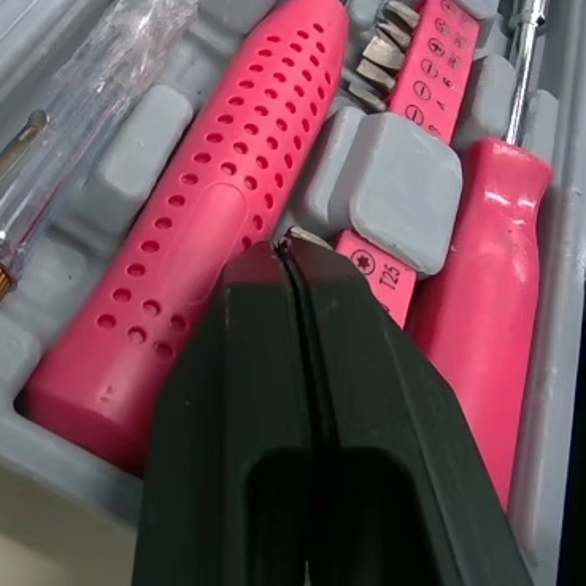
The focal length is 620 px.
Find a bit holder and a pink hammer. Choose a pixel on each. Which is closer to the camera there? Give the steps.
Bit holder: pixel (416, 94), depth ≈ 13.6 cm
Pink hammer: pixel (234, 175), depth ≈ 10.6 cm
Comparison: 10.6 < 13.6
Closer to the camera: pink hammer
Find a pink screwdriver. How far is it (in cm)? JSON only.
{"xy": [488, 285], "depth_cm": 11.9}
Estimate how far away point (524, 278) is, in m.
0.121
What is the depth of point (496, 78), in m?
0.153
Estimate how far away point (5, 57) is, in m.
0.099
